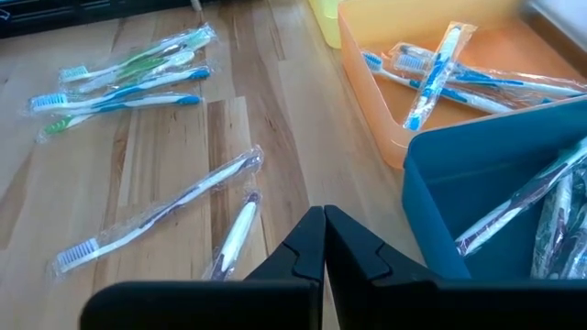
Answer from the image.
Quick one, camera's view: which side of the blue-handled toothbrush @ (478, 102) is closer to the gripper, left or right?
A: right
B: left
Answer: B
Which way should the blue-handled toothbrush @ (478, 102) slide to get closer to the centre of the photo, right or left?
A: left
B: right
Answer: A
